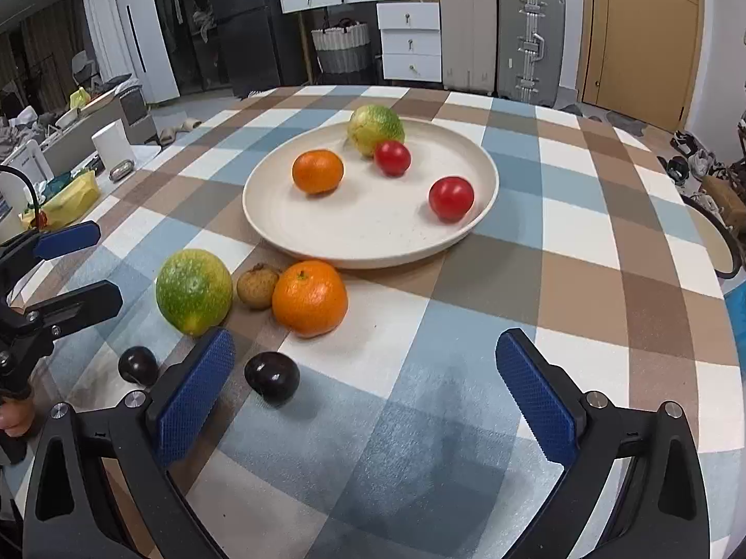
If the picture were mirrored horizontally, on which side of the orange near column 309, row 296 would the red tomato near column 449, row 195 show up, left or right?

Left.

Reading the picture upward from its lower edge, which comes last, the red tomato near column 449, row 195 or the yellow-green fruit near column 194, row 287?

The red tomato.

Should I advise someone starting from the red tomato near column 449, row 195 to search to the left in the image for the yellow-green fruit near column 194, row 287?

Yes.

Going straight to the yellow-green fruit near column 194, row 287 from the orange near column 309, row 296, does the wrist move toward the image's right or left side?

Left.

